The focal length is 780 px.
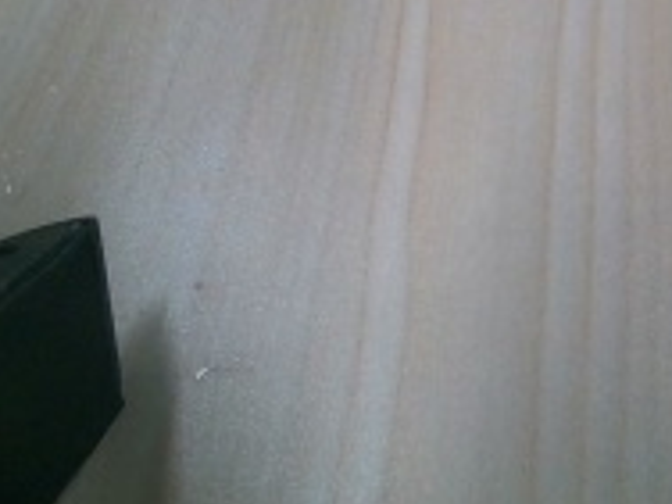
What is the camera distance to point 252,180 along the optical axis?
0.12 meters

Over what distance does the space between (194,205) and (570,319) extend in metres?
0.06

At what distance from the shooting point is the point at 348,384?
0.10 meters

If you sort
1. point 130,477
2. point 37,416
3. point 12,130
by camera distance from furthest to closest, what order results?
1. point 12,130
2. point 130,477
3. point 37,416

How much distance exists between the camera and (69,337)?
3.15 inches

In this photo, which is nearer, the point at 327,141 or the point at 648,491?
the point at 648,491

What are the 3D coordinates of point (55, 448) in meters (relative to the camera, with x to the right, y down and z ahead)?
(-0.027, 0.019, 0.079)

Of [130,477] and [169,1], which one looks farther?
[169,1]

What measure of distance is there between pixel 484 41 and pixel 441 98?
0.01m

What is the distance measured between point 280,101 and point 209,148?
0.51 inches

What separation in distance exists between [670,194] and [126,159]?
0.263ft

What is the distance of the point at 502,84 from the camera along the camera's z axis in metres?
0.12

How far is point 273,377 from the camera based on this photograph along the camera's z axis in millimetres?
103

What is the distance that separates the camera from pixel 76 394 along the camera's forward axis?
0.08 meters

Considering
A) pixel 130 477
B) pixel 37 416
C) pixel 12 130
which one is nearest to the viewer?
pixel 37 416

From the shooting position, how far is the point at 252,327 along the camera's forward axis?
106 mm

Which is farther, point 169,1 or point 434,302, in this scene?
point 169,1

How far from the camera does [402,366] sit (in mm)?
102

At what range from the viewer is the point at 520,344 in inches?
4.03

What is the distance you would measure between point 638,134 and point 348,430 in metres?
0.06

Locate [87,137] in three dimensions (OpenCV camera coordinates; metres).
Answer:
(-0.037, -0.017, 0.119)

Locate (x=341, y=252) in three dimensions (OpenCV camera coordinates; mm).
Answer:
(1, 0, 109)
